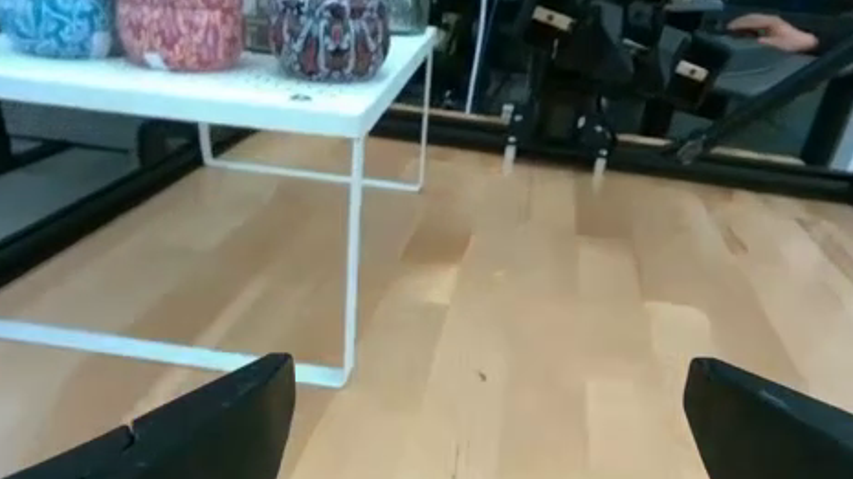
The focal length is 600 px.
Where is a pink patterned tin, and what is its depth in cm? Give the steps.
Location: (180, 13)
Edge pixels: (118, 23), (241, 23)
Size in pixels = 241 − 118 = 123 px
Physical size ≈ 5.8 cm
Distance from the camera = focal length × physical size ÷ size in pixels = 600 × 5.8 ÷ 123 = 28.3 cm
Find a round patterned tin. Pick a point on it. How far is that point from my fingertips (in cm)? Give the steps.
Where the fingertips would meet: pixel (487, 382), depth ≈ 11.0 cm
Round patterned tin: pixel (327, 22), depth ≈ 28.7 cm
Forward = object depth − fingertip depth = 28.7 − 11.0 = 17.7 cm
Right of the fingertips ≈ -6.1 cm
Down from the fingertips ≈ -14.3 cm
Straight-line distance = √(forward² + right² + down²) = √(17.7² + (-6.1)² + (-14.3)²) = 23.6 cm
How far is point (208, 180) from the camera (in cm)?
58.0
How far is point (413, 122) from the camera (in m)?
0.78
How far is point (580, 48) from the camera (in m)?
0.52
